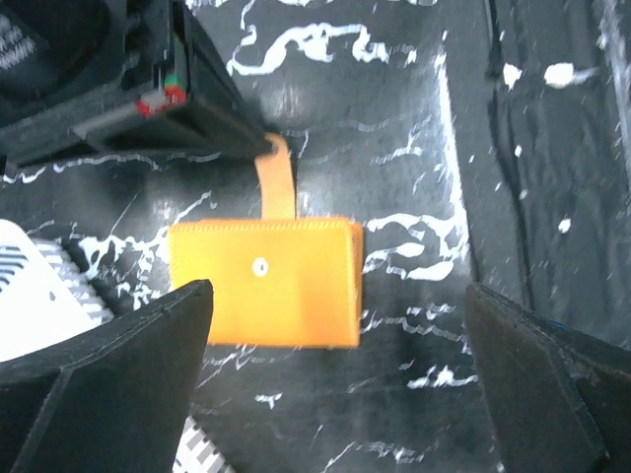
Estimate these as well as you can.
- the white slotted basket @ (1, 286) → the orange card holder @ (267, 281) length: 18.4cm.
- the white slotted basket @ (1, 286) z-depth: 28.6cm.
- farther of the orange card holder @ (267, 281) and the point at (74, 51): The orange card holder @ (267, 281).
- camera depth of the point at (37, 130): 17.0cm.
- the point at (148, 100) distance to camera: 16.5cm.
- the point at (617, 66) distance from viewpoint: 24.0cm.
